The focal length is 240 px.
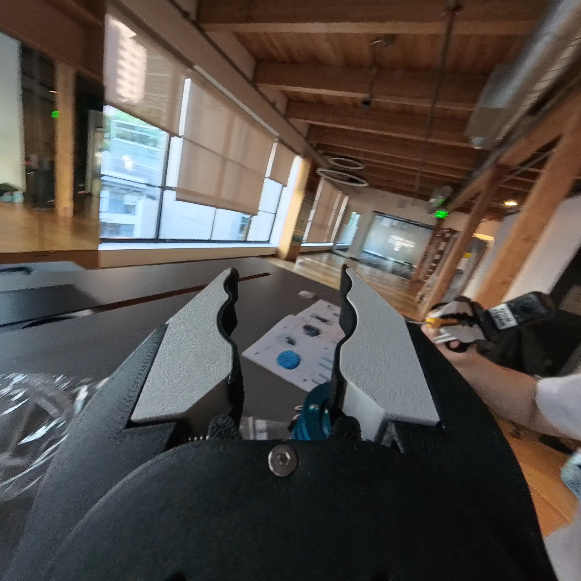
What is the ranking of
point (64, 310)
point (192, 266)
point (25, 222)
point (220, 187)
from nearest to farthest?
point (64, 310) < point (192, 266) < point (25, 222) < point (220, 187)

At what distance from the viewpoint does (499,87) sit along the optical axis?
2.177m

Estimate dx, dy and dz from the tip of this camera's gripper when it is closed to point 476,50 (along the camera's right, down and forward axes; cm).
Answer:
(197.6, -253.4, 244.0)

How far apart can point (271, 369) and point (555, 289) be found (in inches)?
214.84

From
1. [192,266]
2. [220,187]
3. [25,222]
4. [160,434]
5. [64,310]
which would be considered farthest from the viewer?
[220,187]

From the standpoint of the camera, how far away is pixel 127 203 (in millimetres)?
3431

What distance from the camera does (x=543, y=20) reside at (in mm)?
1502

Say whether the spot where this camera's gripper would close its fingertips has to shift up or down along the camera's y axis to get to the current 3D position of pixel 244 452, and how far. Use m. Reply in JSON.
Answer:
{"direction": "down", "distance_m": 0.049}

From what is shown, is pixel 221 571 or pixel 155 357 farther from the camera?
pixel 155 357

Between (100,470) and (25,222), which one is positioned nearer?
(100,470)

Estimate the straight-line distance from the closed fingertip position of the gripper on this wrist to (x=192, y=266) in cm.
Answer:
64.6

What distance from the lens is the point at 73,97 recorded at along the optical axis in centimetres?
207.8

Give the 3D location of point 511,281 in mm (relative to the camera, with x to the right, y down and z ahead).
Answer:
(1965, -77, 2170)

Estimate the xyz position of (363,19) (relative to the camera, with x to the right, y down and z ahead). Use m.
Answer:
(0.673, -2.508, 2.254)

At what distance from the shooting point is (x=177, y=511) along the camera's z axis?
0.143 ft

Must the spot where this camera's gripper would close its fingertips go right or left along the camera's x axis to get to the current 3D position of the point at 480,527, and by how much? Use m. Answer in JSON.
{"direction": "right", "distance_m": 0.033}

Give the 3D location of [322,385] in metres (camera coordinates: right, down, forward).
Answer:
(0.033, 0.097, 0.251)

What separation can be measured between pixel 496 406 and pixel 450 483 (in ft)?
2.044

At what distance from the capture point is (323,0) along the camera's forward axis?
236.1cm

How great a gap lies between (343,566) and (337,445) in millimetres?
17

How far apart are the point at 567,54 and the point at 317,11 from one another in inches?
83.21

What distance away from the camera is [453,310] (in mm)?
374

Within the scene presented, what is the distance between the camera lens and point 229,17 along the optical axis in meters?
2.801

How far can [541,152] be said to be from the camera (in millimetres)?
3572

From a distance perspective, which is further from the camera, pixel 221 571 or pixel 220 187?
pixel 220 187

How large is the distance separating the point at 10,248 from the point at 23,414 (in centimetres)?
289.5

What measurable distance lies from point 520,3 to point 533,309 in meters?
2.943
